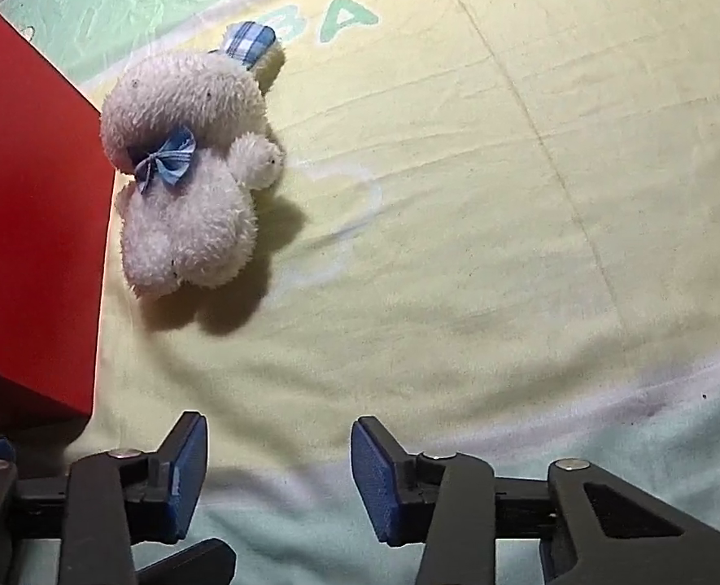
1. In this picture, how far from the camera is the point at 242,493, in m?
around 0.223 meters
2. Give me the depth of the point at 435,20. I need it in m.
around 0.296 meters
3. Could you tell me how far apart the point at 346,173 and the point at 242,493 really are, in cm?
around 14.6 centimeters
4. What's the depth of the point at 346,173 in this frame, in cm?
around 27.3 centimeters
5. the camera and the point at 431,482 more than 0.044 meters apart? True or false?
true
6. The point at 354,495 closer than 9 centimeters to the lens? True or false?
false
